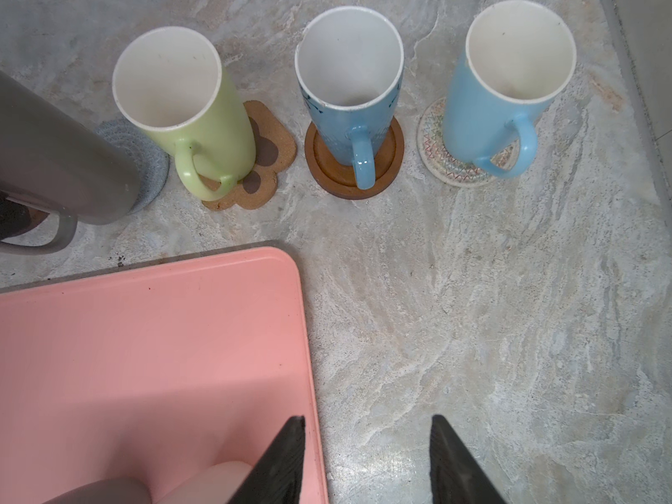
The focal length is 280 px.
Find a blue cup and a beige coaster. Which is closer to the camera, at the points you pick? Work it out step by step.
Blue cup: at (516, 65), depth ≈ 25.4 cm
Beige coaster: at (275, 144), depth ≈ 31.6 cm
Compare the depths: 25.4 < 31.6
Answer: blue cup
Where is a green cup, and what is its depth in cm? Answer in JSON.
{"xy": [174, 93], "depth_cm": 25.1}
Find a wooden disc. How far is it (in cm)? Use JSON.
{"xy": [334, 175], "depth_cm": 30.8}
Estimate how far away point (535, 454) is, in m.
0.270
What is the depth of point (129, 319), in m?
0.292
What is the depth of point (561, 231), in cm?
30.4
